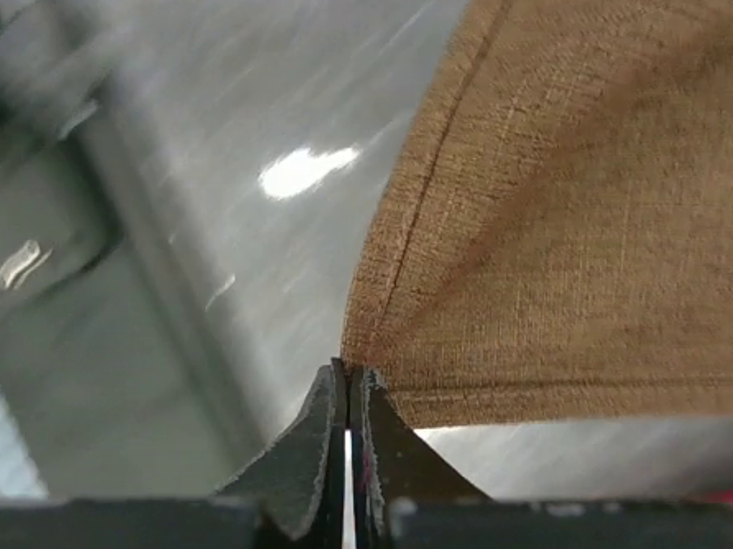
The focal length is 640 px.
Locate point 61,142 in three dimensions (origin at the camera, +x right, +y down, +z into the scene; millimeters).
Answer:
(-121, -52, 253)

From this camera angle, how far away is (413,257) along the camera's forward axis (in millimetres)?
150

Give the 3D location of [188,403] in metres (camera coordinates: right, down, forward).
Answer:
(-0.072, 0.052, 0.259)

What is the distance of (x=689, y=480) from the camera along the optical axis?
0.640ft

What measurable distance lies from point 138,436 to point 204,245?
91 millimetres

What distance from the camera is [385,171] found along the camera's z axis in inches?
8.41

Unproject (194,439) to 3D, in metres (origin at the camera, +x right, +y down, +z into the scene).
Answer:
(-0.070, 0.068, 0.260)

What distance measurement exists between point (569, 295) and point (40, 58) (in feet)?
0.72

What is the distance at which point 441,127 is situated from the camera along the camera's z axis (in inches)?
6.15

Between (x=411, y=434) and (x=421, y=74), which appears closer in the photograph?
(x=411, y=434)

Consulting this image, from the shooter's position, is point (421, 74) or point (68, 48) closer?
point (421, 74)

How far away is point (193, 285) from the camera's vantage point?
0.819 feet

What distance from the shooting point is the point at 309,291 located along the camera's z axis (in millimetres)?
231

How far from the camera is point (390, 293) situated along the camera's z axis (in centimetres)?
14.8

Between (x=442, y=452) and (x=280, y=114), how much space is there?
130mm

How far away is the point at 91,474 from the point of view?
0.922 ft

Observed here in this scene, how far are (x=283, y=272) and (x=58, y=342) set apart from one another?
0.381 ft

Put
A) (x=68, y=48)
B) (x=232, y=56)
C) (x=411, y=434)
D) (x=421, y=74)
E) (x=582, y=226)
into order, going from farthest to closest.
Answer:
(x=68, y=48), (x=232, y=56), (x=421, y=74), (x=582, y=226), (x=411, y=434)

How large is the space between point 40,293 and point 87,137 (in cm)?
7.1

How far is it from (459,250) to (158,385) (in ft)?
0.52

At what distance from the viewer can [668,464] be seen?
197 mm

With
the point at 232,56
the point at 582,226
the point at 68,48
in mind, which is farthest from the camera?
the point at 68,48

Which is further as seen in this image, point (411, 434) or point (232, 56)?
point (232, 56)
